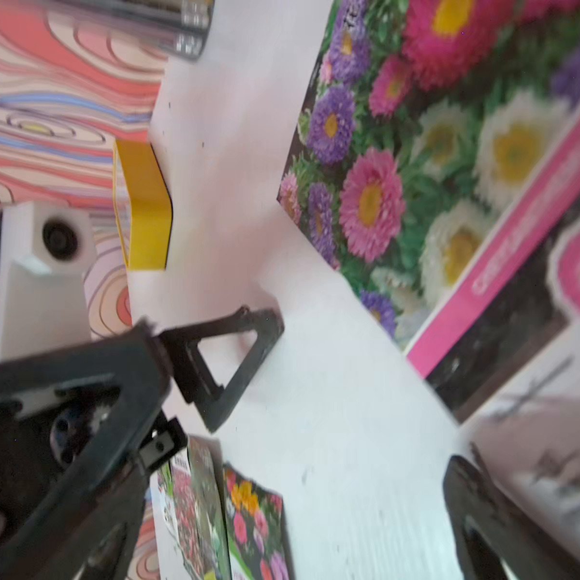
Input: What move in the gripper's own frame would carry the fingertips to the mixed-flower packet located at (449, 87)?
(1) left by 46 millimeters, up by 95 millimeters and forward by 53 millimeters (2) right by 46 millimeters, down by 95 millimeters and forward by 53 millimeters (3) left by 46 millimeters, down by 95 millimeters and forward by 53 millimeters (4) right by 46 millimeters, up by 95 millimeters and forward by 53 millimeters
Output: (4) right by 46 millimeters, up by 95 millimeters and forward by 53 millimeters
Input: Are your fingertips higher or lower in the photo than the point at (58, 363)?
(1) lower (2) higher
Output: (1) lower
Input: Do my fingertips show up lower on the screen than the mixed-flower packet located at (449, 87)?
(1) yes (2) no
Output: (1) yes
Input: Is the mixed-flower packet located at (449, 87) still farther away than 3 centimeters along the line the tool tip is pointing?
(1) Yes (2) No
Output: (1) Yes
